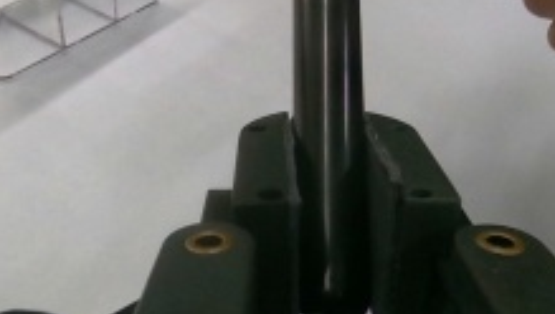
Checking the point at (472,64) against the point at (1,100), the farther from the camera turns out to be the point at (472,64).
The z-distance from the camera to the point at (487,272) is 69 millimeters.
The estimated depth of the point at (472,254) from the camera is 73 millimeters.
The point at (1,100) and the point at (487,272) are 271 millimeters apart.
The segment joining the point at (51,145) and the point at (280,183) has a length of 202 millimeters.
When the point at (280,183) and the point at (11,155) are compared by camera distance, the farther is the point at (11,155).
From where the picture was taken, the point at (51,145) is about 261 millimeters away.
